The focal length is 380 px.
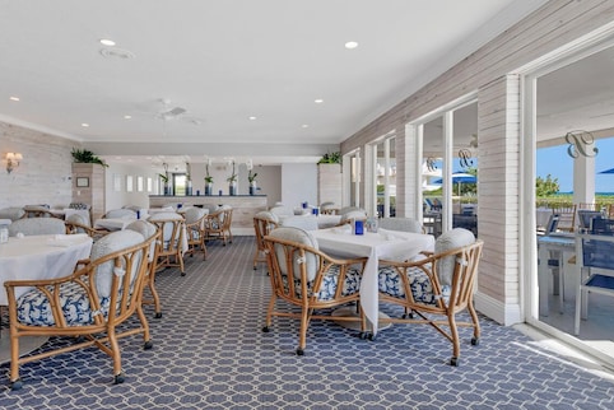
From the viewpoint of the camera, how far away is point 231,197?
10079mm

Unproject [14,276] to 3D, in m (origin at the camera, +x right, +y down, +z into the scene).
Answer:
(-1.91, 0.47, 2.32)

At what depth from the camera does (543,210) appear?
3.61 metres

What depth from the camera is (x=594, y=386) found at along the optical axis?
2.53m

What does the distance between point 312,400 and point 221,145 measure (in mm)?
9099

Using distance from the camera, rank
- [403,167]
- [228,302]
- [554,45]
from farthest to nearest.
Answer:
[403,167] → [228,302] → [554,45]

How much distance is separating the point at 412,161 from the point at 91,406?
5307mm

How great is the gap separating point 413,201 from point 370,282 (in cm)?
350

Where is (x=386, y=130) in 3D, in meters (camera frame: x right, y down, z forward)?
(1.43, -1.37, 7.10)

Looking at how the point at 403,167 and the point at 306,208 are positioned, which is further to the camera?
the point at 306,208

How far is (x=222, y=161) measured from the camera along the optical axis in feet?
37.8

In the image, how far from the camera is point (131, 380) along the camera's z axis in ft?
7.76

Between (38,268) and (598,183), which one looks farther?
(598,183)

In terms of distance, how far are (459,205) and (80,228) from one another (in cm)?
505

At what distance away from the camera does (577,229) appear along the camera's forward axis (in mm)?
3343

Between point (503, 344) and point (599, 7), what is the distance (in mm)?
2473

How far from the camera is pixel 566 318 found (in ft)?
12.0

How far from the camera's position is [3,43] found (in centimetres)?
356

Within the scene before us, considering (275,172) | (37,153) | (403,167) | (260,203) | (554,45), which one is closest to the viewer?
(554,45)

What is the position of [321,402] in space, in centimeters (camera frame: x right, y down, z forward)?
(8, 113, 221)

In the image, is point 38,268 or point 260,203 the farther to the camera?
point 260,203

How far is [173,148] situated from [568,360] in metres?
9.89

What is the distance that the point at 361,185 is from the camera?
9471 mm
